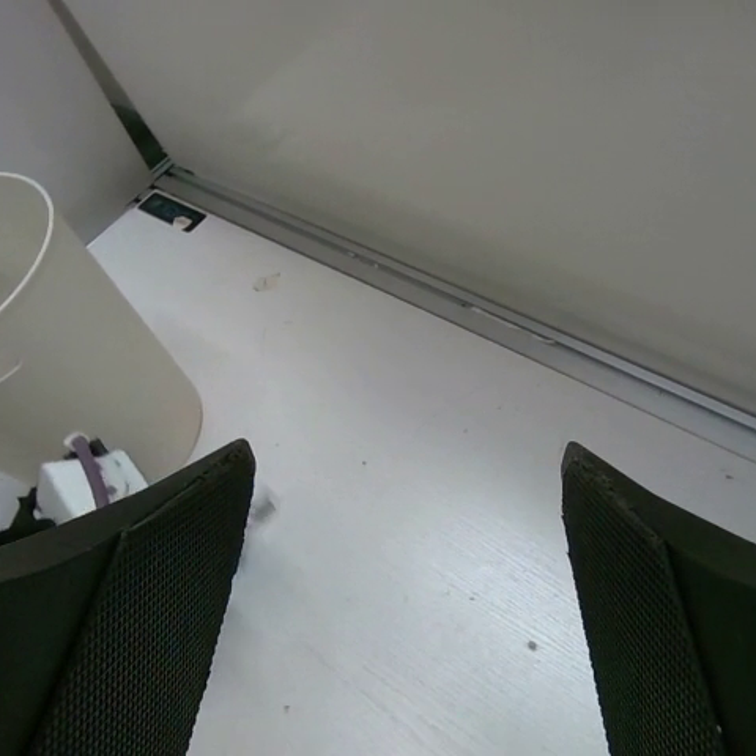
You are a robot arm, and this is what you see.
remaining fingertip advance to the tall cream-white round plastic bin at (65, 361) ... 0.200 meters
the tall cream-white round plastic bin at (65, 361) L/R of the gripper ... left
